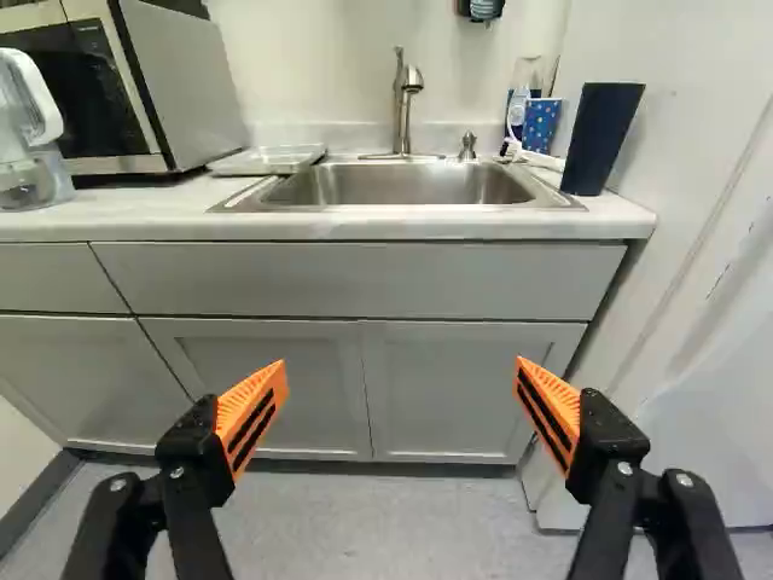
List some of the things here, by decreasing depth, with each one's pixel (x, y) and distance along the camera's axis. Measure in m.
stainless steel sink: [329, 185]; 0.849 m
metal faucet: [468, 152]; 0.836 m
clear plastic tray: [280, 160]; 0.768 m
gray cabinet: [324, 416]; 0.759 m
white dish brush: [515, 152]; 0.751 m
blue polka dot cup: [540, 126]; 0.742 m
gray cabinet: [437, 392]; 0.689 m
metal faucet: [408, 80]; 0.593 m
microwave oven: [137, 86]; 0.517 m
gray cabinet: [539, 280]; 0.506 m

